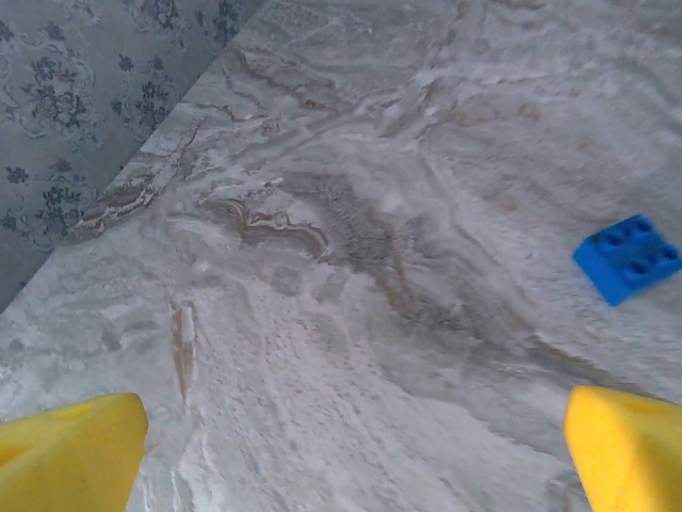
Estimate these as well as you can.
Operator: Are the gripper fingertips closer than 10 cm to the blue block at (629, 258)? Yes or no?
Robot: No
